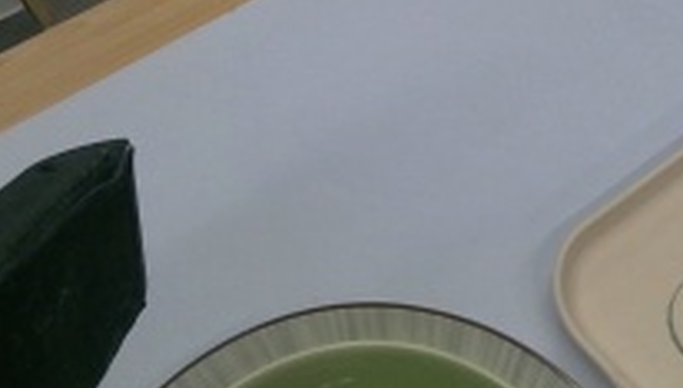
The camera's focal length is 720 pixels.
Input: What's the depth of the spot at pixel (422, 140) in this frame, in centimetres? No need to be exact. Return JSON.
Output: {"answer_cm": 32}
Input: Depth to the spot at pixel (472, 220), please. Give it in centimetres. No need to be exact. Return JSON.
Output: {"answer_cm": 29}
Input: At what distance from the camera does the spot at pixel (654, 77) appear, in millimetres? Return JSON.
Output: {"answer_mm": 315}
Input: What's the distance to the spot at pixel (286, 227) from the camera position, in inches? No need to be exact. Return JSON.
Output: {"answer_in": 12}
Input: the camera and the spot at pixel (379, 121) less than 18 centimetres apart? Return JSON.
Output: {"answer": false}
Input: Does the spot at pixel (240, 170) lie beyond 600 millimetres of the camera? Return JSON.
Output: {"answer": false}
